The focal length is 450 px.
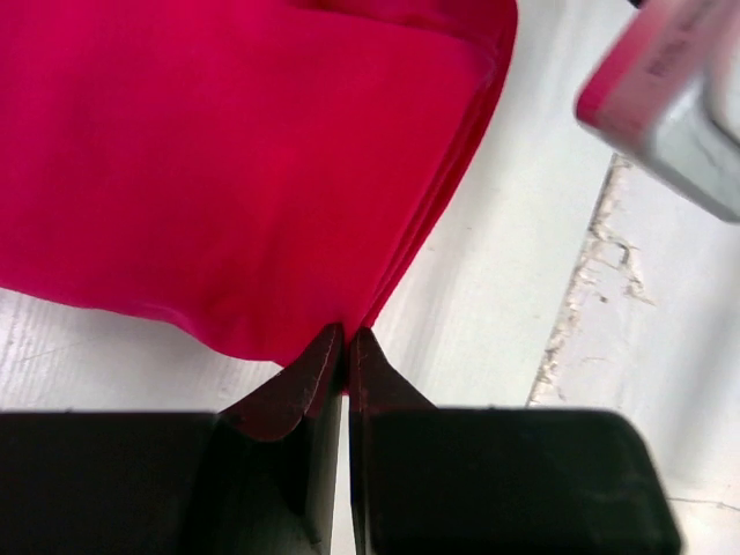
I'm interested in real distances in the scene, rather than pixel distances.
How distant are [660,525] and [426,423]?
16mm

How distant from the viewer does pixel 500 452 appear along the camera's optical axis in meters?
0.033

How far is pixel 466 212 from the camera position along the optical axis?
22.8cm

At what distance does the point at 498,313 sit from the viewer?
0.251 metres

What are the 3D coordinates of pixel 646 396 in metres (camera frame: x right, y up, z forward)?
(0.212, -0.084, 0.336)

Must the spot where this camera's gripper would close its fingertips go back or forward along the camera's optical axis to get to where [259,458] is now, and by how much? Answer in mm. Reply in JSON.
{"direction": "back", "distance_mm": 103}

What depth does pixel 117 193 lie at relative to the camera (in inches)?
5.86

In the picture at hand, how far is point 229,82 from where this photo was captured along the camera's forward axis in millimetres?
156

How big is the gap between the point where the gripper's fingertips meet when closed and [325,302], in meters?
0.021

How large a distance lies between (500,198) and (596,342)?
0.130 meters

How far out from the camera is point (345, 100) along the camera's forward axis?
169mm

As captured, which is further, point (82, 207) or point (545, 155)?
point (545, 155)

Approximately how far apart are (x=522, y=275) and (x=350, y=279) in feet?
0.419

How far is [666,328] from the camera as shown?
331mm

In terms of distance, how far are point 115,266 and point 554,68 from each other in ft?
0.759

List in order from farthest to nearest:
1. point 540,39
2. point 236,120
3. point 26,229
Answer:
point 540,39 > point 236,120 > point 26,229

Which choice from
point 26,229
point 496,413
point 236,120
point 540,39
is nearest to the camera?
point 496,413

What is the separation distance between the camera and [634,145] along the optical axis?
0.259 ft

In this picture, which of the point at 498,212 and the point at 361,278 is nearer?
the point at 361,278

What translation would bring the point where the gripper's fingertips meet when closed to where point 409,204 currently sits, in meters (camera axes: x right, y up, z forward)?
(0.022, 0.047, 0.022)

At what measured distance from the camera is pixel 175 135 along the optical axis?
0.153 m

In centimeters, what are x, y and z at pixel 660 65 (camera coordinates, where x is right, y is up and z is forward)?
(4.9, 3.6, 7.3)

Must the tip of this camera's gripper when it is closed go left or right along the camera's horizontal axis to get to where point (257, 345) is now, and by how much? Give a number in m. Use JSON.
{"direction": "left", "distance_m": 0.035}

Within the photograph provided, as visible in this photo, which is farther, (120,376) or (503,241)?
(503,241)

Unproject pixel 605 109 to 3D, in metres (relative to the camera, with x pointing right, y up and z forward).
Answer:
(0.042, 0.031, 0.079)

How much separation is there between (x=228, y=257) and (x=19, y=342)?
7.5 cm

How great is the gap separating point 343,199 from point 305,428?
10.9 cm
